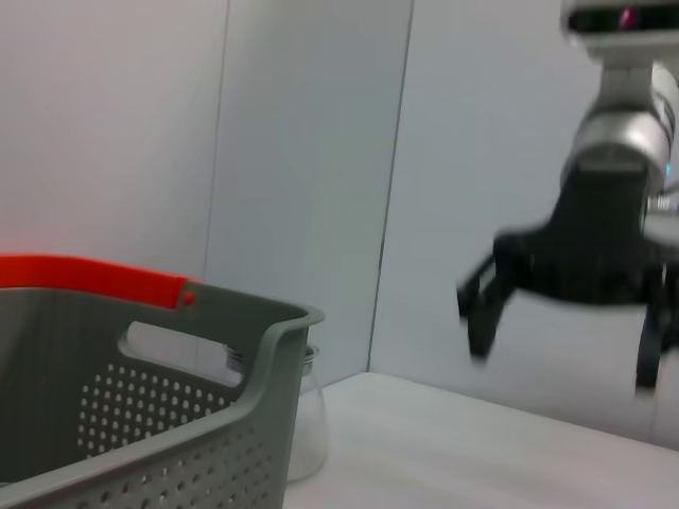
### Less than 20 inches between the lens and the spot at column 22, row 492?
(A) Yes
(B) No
A

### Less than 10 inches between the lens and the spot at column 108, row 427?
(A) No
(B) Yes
A

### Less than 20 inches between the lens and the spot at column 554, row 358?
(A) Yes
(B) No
B

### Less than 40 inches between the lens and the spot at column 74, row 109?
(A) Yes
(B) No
A

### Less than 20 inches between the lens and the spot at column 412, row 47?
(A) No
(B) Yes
A

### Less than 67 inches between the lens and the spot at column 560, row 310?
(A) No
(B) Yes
B

